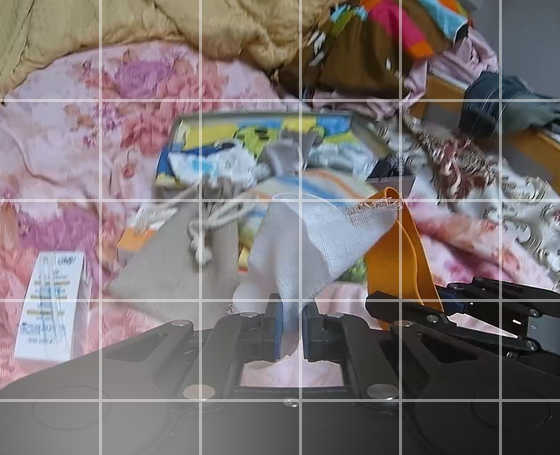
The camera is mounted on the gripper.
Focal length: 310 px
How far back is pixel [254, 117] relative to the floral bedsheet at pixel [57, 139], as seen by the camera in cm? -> 15.4 centimetres
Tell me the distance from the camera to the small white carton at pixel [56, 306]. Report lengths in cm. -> 19.7 centimetres
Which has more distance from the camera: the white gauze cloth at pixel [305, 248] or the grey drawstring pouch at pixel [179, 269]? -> the grey drawstring pouch
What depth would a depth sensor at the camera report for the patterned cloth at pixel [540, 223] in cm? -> 35.8 centimetres
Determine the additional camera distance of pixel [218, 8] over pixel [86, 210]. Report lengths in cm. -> 37.0 centimetres
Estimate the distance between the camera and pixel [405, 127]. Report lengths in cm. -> 56.4 centimetres
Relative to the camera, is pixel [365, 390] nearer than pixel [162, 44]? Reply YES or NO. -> YES
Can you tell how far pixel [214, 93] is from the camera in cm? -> 61.6 centimetres
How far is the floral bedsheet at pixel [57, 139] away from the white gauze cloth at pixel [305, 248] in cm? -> 50.5 centimetres
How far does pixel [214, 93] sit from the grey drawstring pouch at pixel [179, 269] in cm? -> 49.6 centimetres
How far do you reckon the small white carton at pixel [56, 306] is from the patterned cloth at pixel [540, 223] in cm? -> 60.1 centimetres
